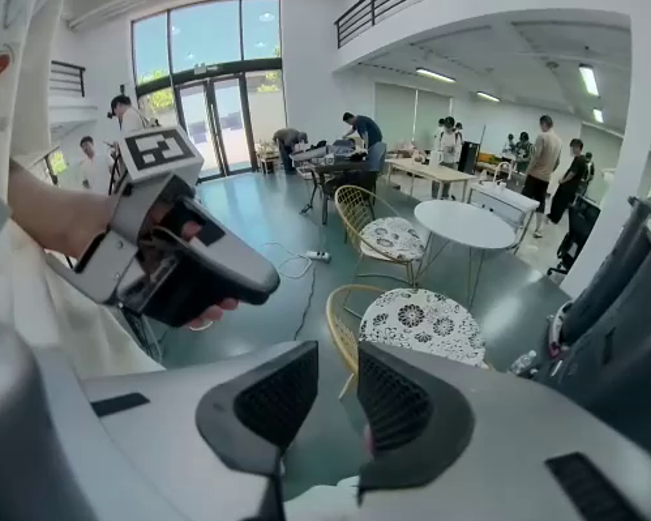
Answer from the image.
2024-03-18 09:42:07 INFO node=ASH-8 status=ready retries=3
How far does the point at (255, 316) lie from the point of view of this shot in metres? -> Depth: 1.29 m.
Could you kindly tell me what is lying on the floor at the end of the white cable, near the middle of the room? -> A white power strip
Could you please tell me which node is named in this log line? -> The node named in the log line is ASH-8.
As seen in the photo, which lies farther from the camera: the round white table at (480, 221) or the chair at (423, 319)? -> The round white table is deeper.
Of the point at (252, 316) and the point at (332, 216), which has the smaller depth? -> That's the point at (252, 316).
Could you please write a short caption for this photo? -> A gripper's view of a bright, busy workspace with people, furniture and tall windows.
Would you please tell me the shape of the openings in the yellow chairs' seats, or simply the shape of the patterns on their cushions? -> The cushions are decorated with dark, flower-like round patterns.
